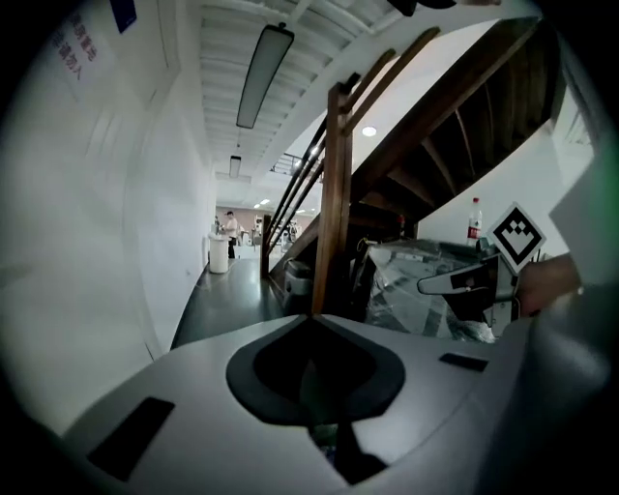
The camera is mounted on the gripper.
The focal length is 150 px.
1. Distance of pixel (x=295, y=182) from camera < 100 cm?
No
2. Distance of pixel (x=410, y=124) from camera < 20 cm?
No
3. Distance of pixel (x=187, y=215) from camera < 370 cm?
Yes
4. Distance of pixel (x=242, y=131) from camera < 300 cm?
Yes
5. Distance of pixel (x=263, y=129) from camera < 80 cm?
No
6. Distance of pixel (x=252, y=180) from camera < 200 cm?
No
